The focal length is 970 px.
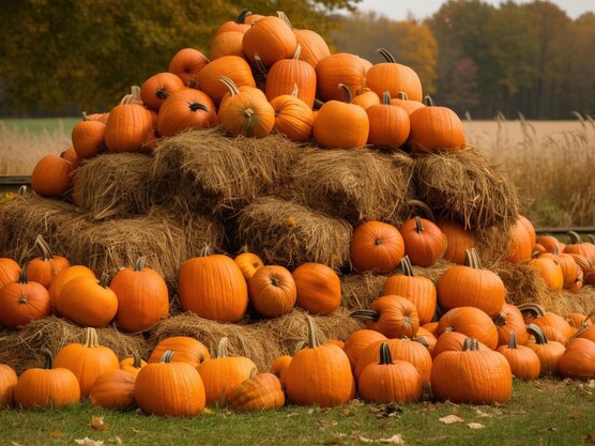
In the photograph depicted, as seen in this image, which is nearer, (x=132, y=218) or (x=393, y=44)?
(x=132, y=218)

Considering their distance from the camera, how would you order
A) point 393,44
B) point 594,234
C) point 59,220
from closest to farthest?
1. point 59,220
2. point 594,234
3. point 393,44

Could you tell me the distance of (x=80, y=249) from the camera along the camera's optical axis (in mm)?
6356

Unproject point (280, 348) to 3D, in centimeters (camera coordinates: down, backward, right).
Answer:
(77, -595, -10)

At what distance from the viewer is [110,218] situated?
268 inches

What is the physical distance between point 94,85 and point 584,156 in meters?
9.49

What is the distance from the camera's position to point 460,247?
7.14 metres

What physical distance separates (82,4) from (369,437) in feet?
40.3

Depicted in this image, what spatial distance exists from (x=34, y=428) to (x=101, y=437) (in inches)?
15.6

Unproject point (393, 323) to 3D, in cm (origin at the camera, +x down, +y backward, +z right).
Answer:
(61, -590, 58)

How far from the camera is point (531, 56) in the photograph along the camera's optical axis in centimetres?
4869

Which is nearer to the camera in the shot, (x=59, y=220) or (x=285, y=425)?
(x=285, y=425)

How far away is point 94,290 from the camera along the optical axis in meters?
5.75

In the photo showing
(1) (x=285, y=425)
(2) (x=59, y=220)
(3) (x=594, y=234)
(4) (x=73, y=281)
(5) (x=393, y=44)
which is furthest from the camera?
(5) (x=393, y=44)

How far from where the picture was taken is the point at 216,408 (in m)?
4.90

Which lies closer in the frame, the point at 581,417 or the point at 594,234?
the point at 581,417

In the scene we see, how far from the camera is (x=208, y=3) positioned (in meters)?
16.8

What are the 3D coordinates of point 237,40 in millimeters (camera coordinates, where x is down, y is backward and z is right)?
(-1489, -7878, -492)

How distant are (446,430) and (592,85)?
4301 centimetres

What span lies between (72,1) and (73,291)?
10770 mm

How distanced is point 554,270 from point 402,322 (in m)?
2.03

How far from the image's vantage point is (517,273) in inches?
280

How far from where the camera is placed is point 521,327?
6.37 metres
